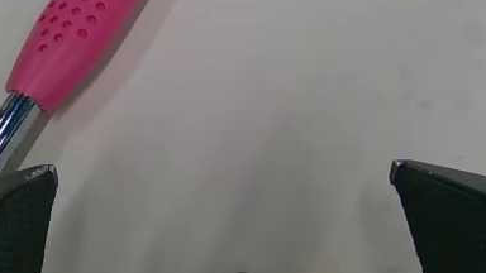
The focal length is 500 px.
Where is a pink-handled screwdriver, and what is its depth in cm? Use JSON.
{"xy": [82, 17], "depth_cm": 13.5}
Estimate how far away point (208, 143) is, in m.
0.135
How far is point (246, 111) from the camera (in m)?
0.137
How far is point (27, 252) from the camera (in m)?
0.083
